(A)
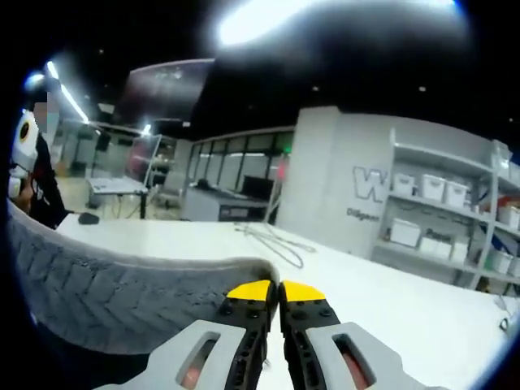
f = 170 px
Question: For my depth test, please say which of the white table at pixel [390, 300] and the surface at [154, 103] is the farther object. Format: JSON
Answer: {"answer": "surface at [154, 103]"}

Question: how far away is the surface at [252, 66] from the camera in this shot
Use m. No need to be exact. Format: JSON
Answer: {"answer_m": 2.0}

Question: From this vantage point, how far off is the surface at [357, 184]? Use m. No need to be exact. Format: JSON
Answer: {"answer_m": 2.3}

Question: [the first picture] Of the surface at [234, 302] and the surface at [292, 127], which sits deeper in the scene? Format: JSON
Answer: {"answer": "surface at [292, 127]"}

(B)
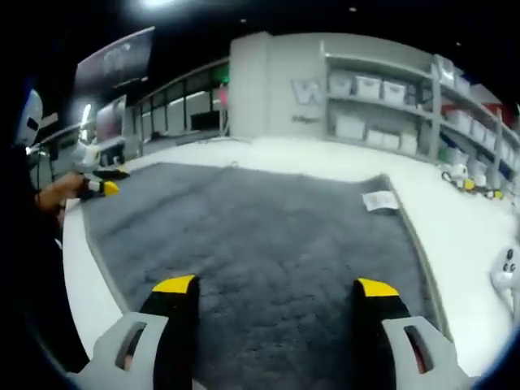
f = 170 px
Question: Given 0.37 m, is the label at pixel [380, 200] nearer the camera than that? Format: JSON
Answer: {"answer": true}

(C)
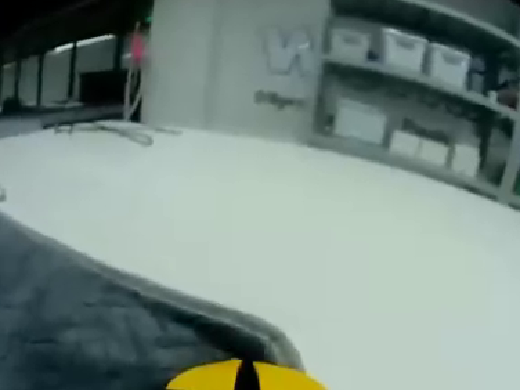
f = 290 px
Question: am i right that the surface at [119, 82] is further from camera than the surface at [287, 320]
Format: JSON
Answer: {"answer": true}

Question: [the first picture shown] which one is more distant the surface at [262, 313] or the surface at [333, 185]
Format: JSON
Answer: {"answer": "surface at [333, 185]"}

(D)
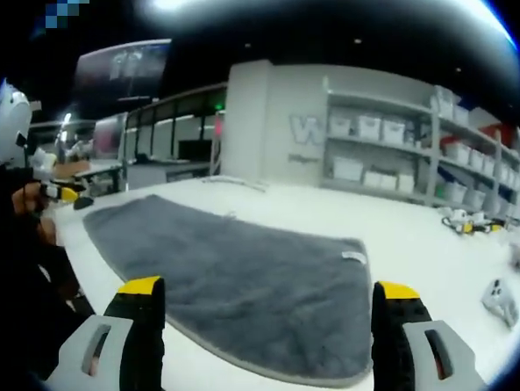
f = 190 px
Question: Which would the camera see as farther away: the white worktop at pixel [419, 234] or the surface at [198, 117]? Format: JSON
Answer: {"answer": "surface at [198, 117]"}

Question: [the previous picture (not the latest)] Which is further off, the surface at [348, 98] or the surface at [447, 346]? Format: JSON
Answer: {"answer": "surface at [348, 98]"}

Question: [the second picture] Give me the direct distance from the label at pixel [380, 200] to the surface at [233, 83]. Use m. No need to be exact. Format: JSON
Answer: {"answer_m": 3.1}

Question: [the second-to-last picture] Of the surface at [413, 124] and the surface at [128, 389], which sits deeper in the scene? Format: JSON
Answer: {"answer": "surface at [413, 124]"}

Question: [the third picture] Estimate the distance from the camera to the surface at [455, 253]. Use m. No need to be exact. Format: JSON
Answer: {"answer_m": 0.3}

